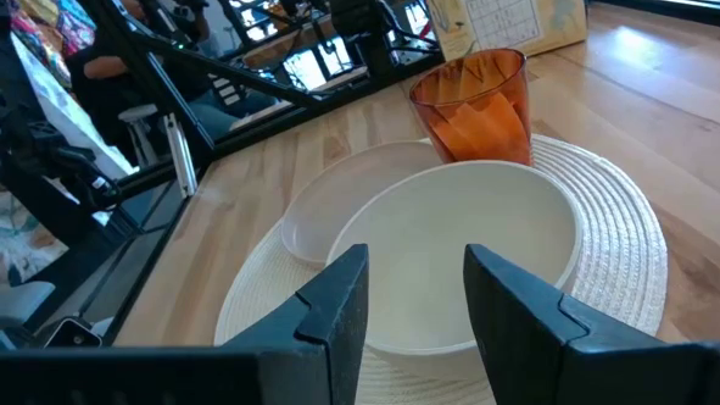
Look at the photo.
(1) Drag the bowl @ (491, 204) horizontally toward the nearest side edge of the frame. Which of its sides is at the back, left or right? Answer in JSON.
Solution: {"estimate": "left"}
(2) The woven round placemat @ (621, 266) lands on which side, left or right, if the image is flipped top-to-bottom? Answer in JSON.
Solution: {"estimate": "right"}
